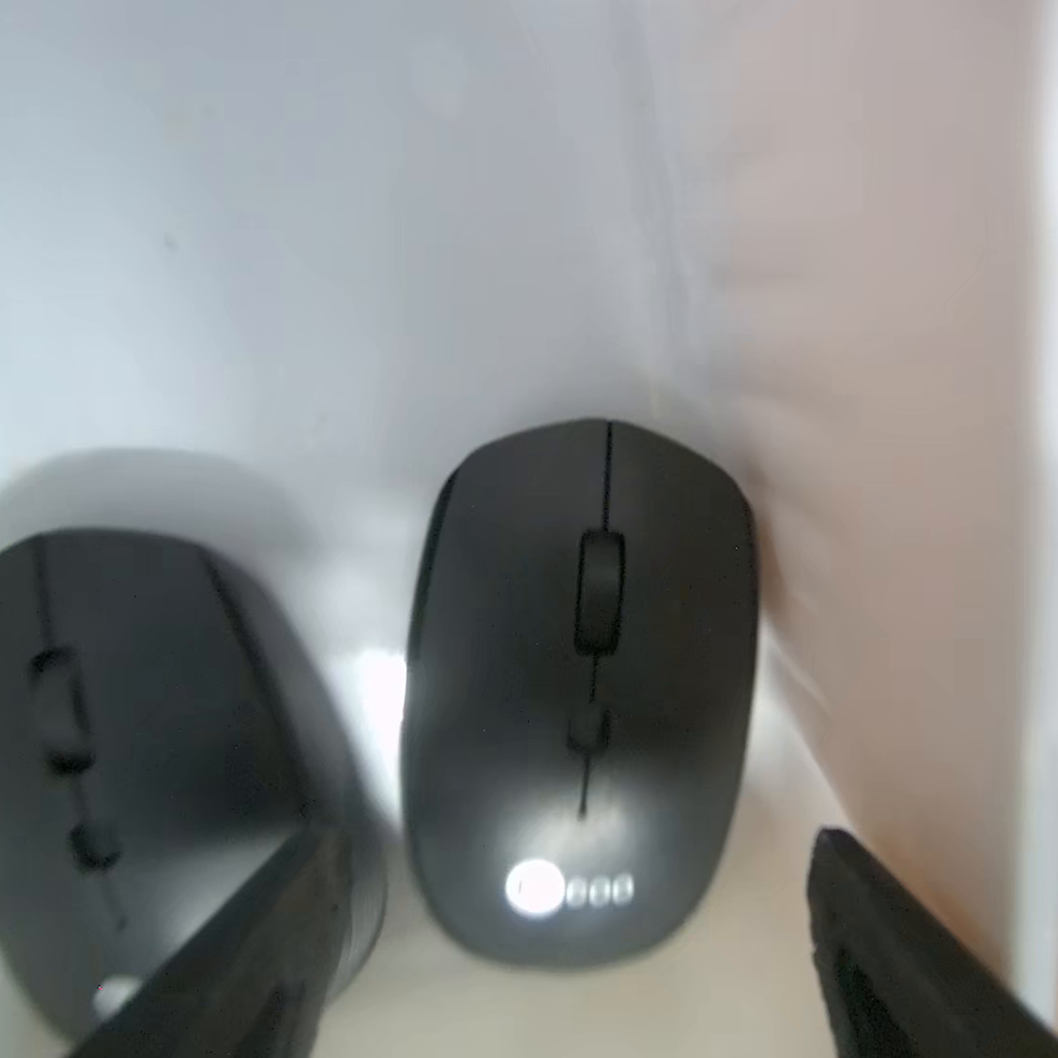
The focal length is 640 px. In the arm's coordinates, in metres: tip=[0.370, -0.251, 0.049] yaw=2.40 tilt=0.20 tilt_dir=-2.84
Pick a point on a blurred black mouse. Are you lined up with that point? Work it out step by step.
Blurred black mouse: pixel (122, 758)
Spot straight below the gripper: (576, 849)
Gap right in the image ~ -0.072 m
Gap up in the image ~ 0.013 m
Image right, in the arm's axes = (cos(yaw), sin(yaw)) = (cos(2.40), sin(2.40)) = (-0.737, 0.675)
Image up, in the arm's axes = (-sin(yaw), cos(yaw)) = (-0.675, -0.737)
Move = gap right * image right + gap up * image up = -0.072 * (-0.737, 0.675) + 0.013 * (-0.675, -0.737) = (0.044, -0.058) m
Target = tip + move = (0.370, -0.251) + (0.044, -0.058) = (0.414, -0.309) m
Distance to move = sqrt(0.044**2 + (-0.058)**2) = 0.073 m
Lined up (within 0.02 m)? 0.073 >= 0.02, so no
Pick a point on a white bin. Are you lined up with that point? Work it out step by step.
White bin: pixel (271, 217)
Spot straight below the gripper: (576, 849)
Gap right in the image ~ -0.044 m
Gap up in the image ~ 0.089 m
Image right, in the arm's axes = (cos(yaw), sin(yaw)) = (cos(2.40), sin(2.40)) = (-0.737, 0.675)
Image up, in the arm's axes = (-sin(yaw), cos(yaw)) = (-0.675, -0.737)
Move = gap right * image right + gap up * image up = -0.044 * (-0.737, 0.675) + 0.089 * (-0.675, -0.737) = (-0.028, -0.095) m
Target = tip + move = (0.370, -0.251) + (-0.028, -0.095) = (0.342, -0.346) m
Distance to move = sqrt((-0.028)**2 + (-0.095)**2) = 0.099 m
Lined up (within 0.02 m)? 0.099 >= 0.02, so no
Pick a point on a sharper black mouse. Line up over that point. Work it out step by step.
Sharper black mouse: pixel (579, 689)
Spot straight below the gripper: (576, 849)
Gap right in the image ~ 0.000 m
Gap up in the image ~ 0.025 m
Image right, in the arm's axes = (cos(yaw), sin(yaw)) = (cos(2.40), sin(2.40)) = (-0.737, 0.675)
Image up, in the arm's axes = (-sin(yaw), cos(yaw)) = (-0.675, -0.737)
Move = gap right * image right + gap up * image up = 0.000 * (-0.737, 0.675) + 0.025 * (-0.675, -0.737) = (-0.017, -0.018) m
Target = tip + move = (0.370, -0.251) + (-0.017, -0.018) = (0.353, -0.269) m
Distance to move = sqrt((-0.017)**2 + (-0.018)**2) = 0.025 m
Lined up before the move (within 0.02 m)? 0.025 >= 0.02, so no
